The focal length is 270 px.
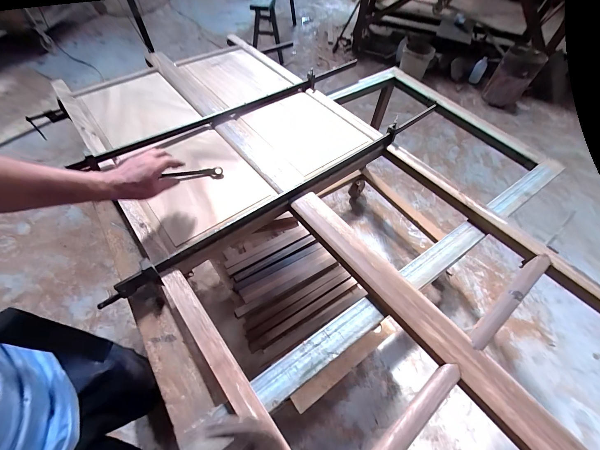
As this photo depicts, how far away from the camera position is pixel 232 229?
585 mm

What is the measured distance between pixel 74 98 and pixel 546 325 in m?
2.020

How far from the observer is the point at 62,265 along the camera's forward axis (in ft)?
4.299

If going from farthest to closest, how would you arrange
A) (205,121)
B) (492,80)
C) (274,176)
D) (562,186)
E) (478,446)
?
1. (492,80)
2. (562,186)
3. (478,446)
4. (205,121)
5. (274,176)

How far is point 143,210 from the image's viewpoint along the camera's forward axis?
0.610 metres

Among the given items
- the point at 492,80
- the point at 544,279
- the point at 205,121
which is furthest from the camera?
the point at 492,80

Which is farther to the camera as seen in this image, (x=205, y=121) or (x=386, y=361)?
(x=386, y=361)

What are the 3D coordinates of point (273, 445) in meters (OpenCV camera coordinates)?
(-0.030, 0.244, 0.299)

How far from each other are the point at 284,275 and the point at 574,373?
4.126 feet

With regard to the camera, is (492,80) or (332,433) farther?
(492,80)

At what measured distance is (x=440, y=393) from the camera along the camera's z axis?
438mm

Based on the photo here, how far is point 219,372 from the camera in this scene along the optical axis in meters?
0.436

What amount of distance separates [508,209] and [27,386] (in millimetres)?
964

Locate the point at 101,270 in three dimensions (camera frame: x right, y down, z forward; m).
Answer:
(-0.959, 0.218, 1.309)

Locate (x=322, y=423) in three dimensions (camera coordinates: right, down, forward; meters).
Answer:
(0.085, 0.751, 1.023)

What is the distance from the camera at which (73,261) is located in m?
1.330

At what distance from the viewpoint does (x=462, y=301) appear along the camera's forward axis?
1306 mm

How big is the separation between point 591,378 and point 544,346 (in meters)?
0.172

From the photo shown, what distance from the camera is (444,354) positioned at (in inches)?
18.66

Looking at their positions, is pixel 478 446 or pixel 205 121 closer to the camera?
pixel 205 121

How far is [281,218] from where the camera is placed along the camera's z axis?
1.256 m

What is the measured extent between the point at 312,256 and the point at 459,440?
2.838 feet

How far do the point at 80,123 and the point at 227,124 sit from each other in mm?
394
